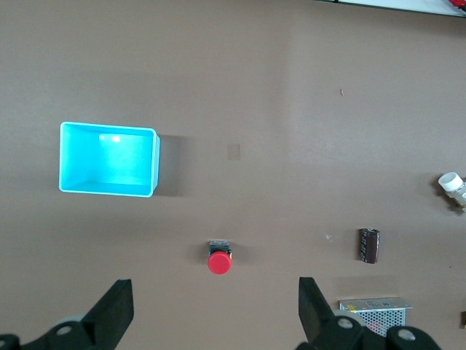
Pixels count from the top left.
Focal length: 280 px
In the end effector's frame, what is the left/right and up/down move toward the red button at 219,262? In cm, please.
You'd move 1.6 cm to the left and 10.1 cm down.
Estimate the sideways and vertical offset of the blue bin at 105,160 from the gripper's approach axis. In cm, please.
The sideways and vertical offset from the gripper's axis to the blue bin at 105,160 is 22.2 cm to the left and 6.5 cm up.
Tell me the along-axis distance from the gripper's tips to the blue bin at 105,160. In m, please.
0.345 m forward.
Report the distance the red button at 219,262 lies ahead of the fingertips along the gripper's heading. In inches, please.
Looks like 11.3 in.
